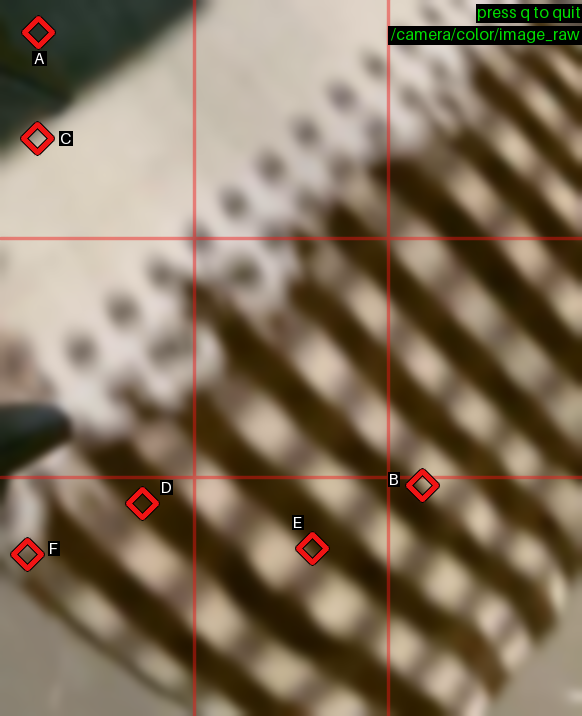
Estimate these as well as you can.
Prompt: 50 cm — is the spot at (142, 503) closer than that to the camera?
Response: Yes.

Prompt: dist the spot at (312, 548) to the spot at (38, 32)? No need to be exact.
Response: It's about 22 cm.

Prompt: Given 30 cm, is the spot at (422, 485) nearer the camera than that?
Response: Yes.

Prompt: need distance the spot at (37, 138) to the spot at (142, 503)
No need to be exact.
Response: About 14 cm.

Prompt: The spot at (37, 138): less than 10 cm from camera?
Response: No.

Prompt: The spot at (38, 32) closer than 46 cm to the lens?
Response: Yes.

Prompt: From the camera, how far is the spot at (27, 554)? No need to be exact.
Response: It's about 19 cm away.

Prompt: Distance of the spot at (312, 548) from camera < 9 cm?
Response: No.

